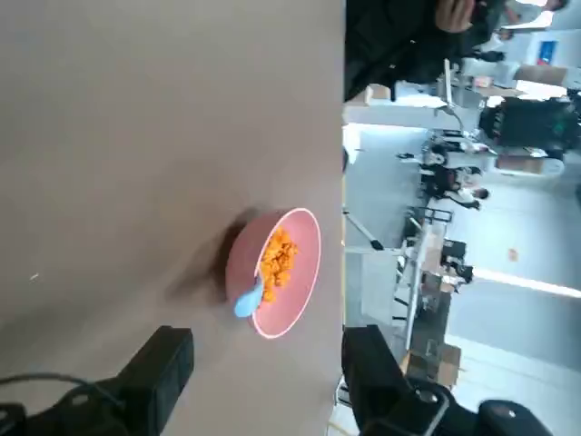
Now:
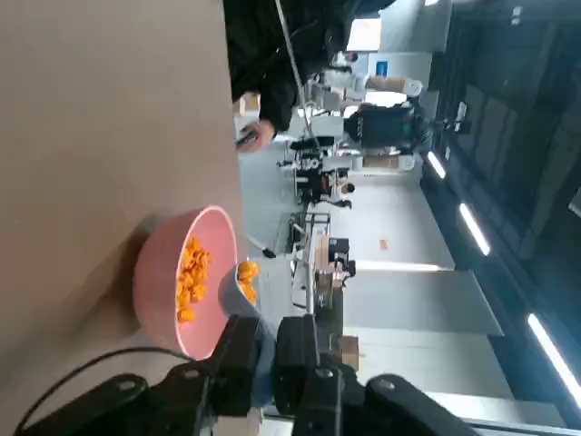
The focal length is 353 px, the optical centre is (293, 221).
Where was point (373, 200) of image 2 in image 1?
[508, 204]
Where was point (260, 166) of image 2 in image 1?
[383, 155]
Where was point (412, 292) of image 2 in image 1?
[540, 314]
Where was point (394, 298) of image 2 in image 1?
[515, 317]
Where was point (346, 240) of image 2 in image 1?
[463, 244]
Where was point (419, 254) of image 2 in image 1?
[557, 274]
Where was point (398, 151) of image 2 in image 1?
[543, 153]
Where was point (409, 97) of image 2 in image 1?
[571, 91]
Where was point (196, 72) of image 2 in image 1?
[309, 79]
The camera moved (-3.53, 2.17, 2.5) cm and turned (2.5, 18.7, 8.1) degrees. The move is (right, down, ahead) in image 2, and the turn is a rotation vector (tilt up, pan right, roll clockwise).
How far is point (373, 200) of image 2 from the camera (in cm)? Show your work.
Match in image 1: (508, 204)
Lens distortion: small
Without the rotation = (508, 204) rotated by (-2.5, -18.7, -8.1) degrees = (369, 202)
Shift in x = 369 − 373 = -4 px, too small to triangulate
Depth by eye ≈ 718.7 cm
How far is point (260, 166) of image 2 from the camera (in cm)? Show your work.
Match in image 1: (383, 155)
Lens distortion: small
Without the rotation = (383, 155) rotated by (-2.5, -18.7, -8.1) degrees = (257, 169)
Shift in x = 257 − 260 = -3 px, too small to triangulate
Depth by eye ≈ 420.1 cm
